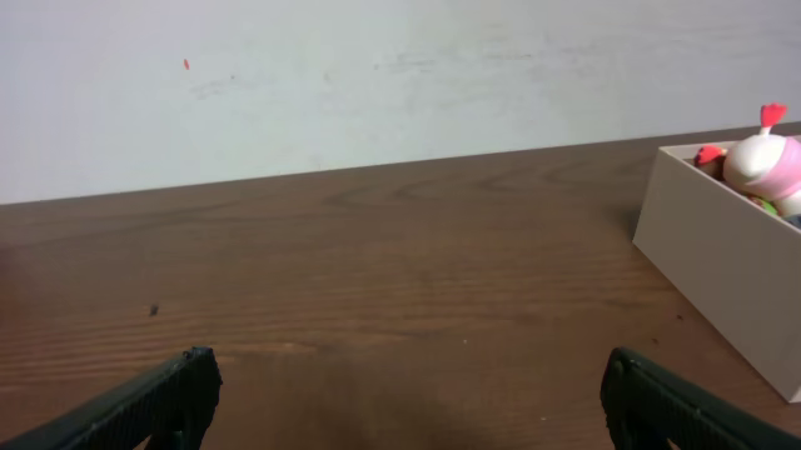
* **the pink toy left/right of gripper:** Right.
* **measured depth of the pink toy:** 31.8 centimeters.
